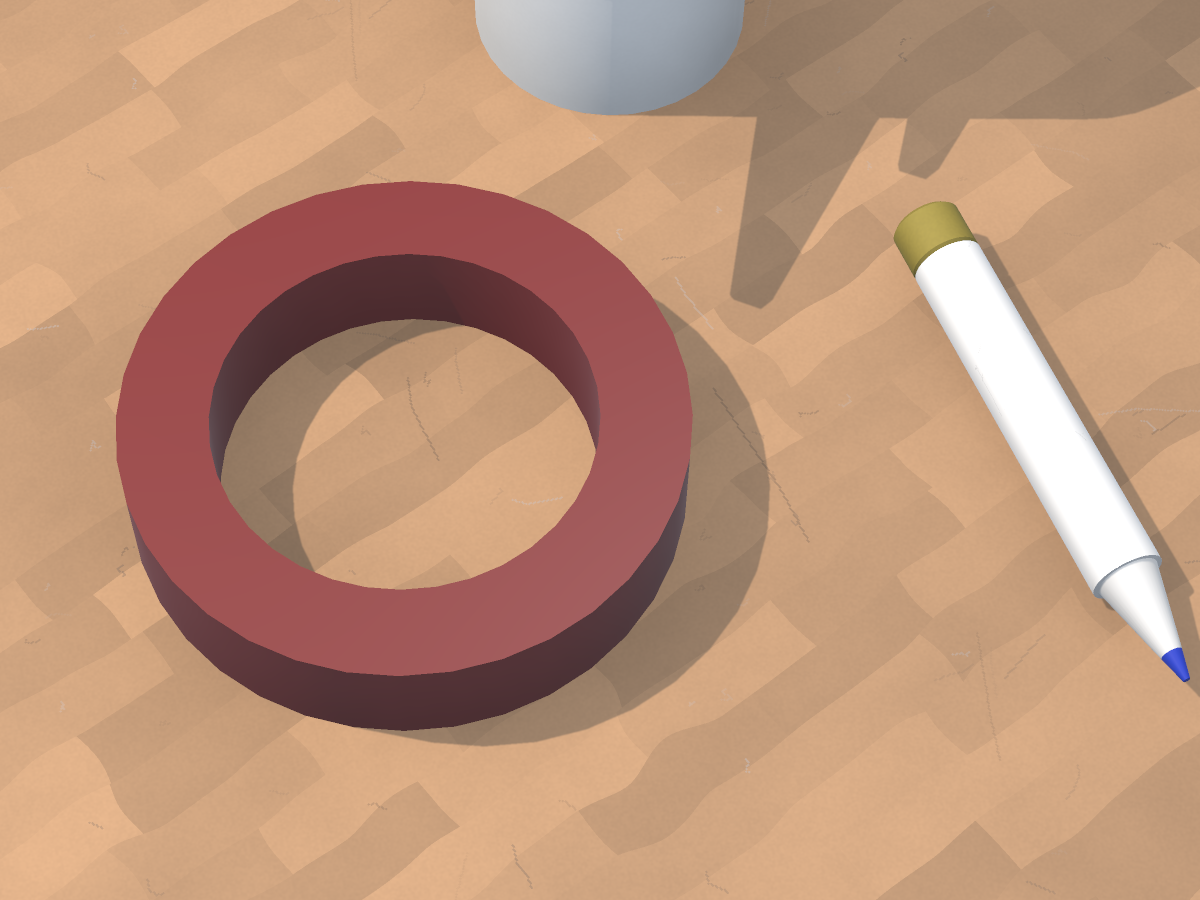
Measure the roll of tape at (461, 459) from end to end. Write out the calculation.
Real span ≈ 11.1 cm
Endpoints: (116, 435), (688, 475)
Span in the image = √((688 - 116)² + (475 - 435)²) = 573 px
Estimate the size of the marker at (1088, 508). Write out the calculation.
Real span ≈ 11.5 cm
Endpoints: (917, 208), (1186, 680)
Span in the image = √((1186 - 917)² + (680 - 208)²) = 543 px
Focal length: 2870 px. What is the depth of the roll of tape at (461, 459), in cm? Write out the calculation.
Distance from the camera = focal length · real span / span in the image = 2870 · 11.1 / 573 = 55.6 cm
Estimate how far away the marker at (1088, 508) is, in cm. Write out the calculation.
Distance from the camera = focal length · real span / span in the image = 2870 · 11.5 / 543 = 60.8 cm
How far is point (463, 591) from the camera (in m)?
0.539
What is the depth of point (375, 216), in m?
0.581
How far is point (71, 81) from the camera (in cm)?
62.8
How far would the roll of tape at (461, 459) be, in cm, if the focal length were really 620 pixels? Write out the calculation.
Distance from the camera = focal length · real span / span in the image = 620 · 11.1 / 573 = 12.0 cm
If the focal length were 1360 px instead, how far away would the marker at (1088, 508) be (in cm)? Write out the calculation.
Distance from the camera = focal length · real span / span in the image = 1360 · 11.5 / 543 = 28.8 cm
